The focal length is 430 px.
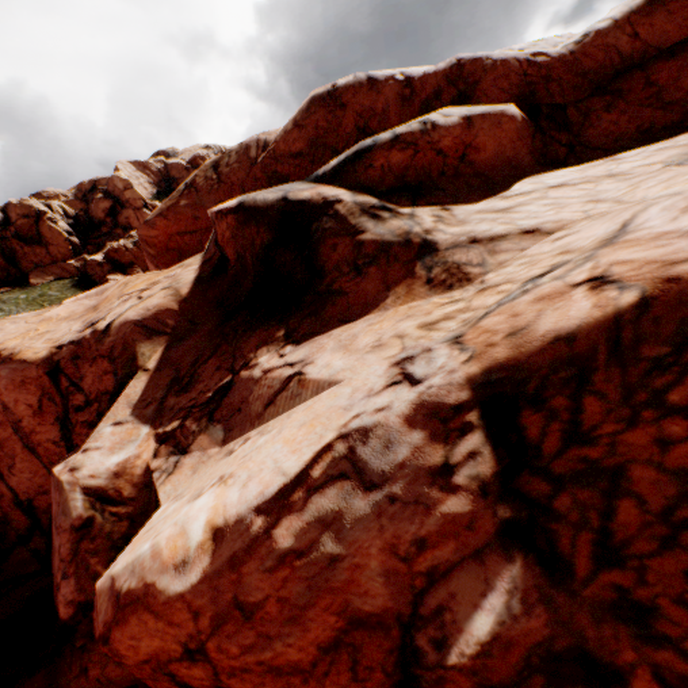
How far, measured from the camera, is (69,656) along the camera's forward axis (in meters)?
8.81

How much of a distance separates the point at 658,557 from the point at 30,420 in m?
18.6

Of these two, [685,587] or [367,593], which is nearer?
[685,587]

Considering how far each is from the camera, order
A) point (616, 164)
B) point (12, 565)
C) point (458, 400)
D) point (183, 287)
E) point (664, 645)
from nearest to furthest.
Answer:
point (664, 645)
point (458, 400)
point (616, 164)
point (183, 287)
point (12, 565)

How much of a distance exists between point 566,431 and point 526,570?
170 centimetres

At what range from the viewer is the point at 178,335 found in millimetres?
14502

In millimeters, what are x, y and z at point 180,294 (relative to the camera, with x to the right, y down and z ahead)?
(-5988, -1783, 15566)

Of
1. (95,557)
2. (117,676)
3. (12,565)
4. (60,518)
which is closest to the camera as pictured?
(117,676)

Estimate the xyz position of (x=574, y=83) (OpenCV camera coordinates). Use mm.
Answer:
(8034, -9097, 16784)

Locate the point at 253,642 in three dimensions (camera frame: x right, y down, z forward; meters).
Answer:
(-1.19, 3.93, 5.34)

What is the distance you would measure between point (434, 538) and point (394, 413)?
184 centimetres

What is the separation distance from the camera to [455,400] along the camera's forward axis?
634 cm

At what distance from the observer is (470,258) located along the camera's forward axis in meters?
10.5

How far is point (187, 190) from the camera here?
23056 millimetres

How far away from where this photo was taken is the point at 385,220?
12518 millimetres

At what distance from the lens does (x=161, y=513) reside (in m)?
8.06

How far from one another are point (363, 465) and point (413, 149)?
39.6 ft

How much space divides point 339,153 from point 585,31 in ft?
31.7

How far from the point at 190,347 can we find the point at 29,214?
63380mm

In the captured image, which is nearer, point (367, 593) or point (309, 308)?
point (367, 593)

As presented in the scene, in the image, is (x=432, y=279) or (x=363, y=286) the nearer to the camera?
(x=432, y=279)

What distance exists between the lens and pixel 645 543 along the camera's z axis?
4.63 meters

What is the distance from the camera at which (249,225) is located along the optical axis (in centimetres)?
1432
